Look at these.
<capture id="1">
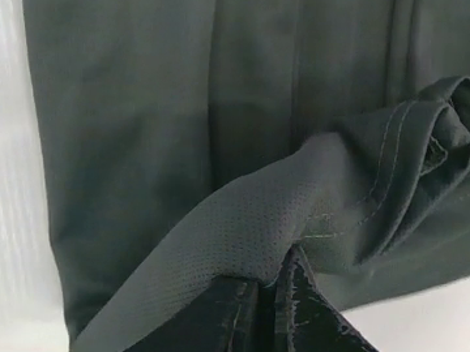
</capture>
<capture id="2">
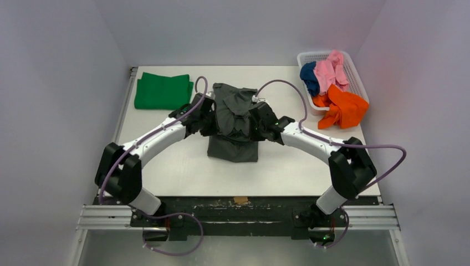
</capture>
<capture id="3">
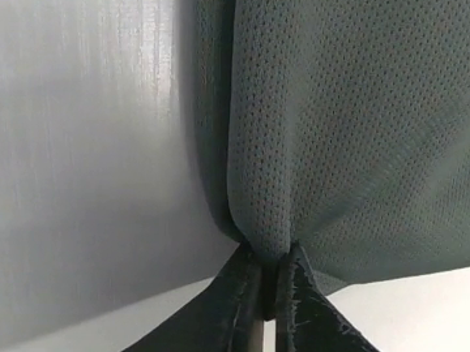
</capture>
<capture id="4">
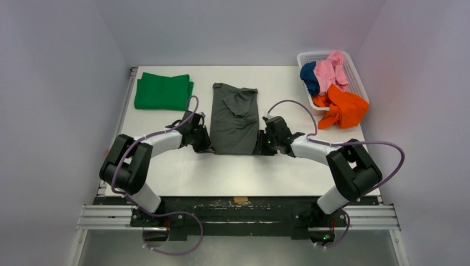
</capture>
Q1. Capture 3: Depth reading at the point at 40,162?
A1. About 116 millimetres.

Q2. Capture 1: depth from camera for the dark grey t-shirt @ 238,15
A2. Its depth is about 225 millimetres.

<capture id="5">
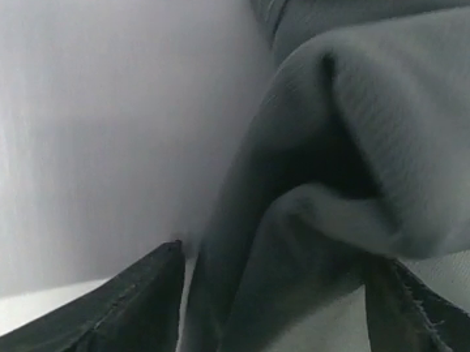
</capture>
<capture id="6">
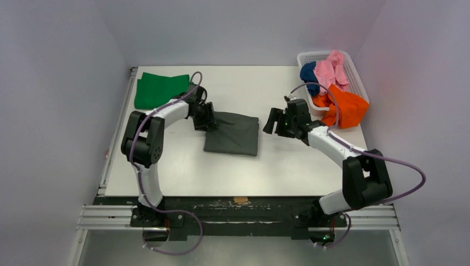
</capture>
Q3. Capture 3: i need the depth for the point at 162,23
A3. It's 111 millimetres away.

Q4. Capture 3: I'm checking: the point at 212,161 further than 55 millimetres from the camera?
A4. Yes

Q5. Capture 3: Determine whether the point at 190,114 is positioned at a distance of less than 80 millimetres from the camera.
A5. No

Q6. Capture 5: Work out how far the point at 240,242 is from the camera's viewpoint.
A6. Roughly 133 millimetres.

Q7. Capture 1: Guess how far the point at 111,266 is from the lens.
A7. The depth is 236 millimetres.

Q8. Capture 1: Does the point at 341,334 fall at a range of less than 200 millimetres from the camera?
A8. Yes

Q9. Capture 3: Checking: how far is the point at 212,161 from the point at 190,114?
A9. The distance is about 13 millimetres.

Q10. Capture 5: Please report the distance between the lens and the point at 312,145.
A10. Estimated at 118 millimetres.

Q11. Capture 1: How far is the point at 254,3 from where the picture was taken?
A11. 225 millimetres or so.

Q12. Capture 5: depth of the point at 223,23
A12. The depth is 124 millimetres.

